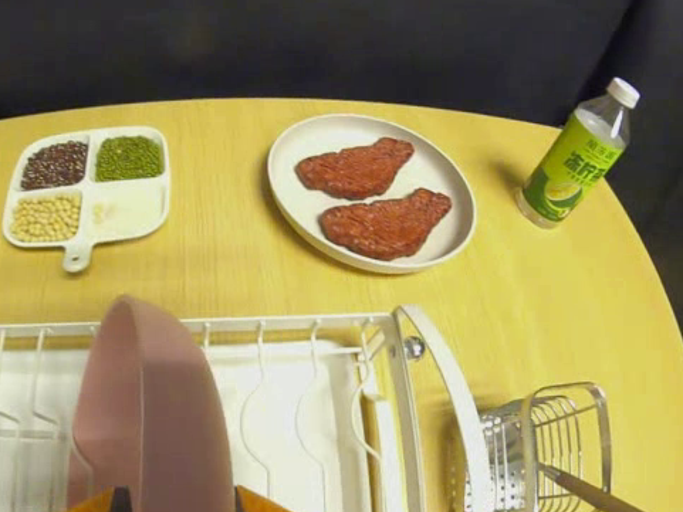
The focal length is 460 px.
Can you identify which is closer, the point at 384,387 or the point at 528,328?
the point at 384,387

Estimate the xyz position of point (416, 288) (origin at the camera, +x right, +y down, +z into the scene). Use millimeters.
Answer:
(66, 30, 401)

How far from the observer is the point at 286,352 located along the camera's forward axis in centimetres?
32.4

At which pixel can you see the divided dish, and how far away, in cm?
(98, 221), 35.4 cm

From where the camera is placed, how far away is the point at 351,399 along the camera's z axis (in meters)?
0.32

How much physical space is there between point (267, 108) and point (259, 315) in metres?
0.30

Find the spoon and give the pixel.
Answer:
[602, 501]

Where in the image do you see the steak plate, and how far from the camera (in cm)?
[439, 192], 47.1 cm

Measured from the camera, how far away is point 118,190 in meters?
0.38

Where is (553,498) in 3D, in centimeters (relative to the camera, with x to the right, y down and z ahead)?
(15.9, 16.8, 24.8)

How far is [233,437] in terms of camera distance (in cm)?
27.8

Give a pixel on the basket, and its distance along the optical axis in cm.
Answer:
(545, 448), 29.8 cm

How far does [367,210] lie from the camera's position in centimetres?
41.7

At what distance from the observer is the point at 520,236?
0.48m

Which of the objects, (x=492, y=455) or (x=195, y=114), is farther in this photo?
(x=195, y=114)

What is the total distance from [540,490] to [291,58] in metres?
0.58

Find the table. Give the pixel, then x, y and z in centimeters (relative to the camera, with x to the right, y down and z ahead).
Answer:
[226, 264], at (-9.3, 0.8, 37.0)

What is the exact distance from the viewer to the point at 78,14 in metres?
0.40

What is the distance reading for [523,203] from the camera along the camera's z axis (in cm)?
50.0

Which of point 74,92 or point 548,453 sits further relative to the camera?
point 74,92

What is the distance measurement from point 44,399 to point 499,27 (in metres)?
0.78

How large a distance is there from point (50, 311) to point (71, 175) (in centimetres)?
16.4

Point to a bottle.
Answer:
(578, 153)
